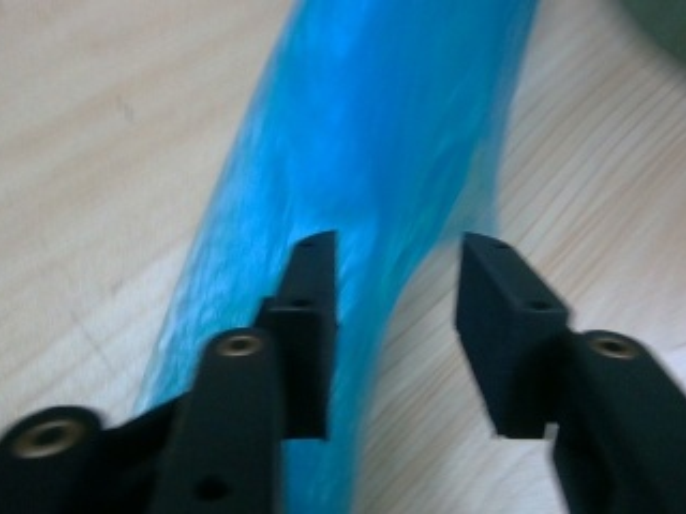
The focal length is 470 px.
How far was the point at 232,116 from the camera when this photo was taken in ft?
0.587

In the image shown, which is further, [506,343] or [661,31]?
[661,31]

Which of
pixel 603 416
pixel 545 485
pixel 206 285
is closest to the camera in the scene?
pixel 603 416

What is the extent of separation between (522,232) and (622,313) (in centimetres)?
4.0

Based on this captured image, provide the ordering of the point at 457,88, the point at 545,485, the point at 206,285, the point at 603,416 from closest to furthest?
the point at 603,416 → the point at 545,485 → the point at 206,285 → the point at 457,88

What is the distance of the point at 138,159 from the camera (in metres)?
0.174

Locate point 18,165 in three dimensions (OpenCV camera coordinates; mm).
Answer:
(-121, -34, 175)

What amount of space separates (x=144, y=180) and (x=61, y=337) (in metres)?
0.060

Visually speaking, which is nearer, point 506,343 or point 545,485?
point 506,343

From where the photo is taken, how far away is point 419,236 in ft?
0.511

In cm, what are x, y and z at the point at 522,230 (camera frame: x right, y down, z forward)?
(6.1, -0.9, 15.6)

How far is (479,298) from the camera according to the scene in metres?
0.089

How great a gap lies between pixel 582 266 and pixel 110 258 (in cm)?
15.8

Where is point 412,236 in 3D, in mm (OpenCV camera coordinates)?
(23, -7, 156)

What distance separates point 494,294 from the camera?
8.2 centimetres

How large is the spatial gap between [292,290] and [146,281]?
3.65 inches

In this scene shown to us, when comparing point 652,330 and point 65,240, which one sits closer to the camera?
point 652,330

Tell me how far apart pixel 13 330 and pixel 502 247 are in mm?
152

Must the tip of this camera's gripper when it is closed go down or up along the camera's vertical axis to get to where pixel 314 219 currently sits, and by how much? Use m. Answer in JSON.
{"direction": "up", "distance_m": 0.021}

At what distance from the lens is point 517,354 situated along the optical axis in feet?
0.245

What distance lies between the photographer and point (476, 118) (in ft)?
0.569

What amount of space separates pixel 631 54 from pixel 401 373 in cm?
15.7

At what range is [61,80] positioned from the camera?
19.0cm

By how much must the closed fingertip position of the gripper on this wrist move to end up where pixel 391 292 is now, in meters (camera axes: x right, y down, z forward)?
(0.003, 0.004, 0.036)

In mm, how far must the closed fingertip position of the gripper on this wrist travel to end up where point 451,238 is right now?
50

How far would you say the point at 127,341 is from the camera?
0.149 metres

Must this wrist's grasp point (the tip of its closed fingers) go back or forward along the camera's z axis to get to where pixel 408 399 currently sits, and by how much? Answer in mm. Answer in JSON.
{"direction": "forward", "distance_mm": 25}
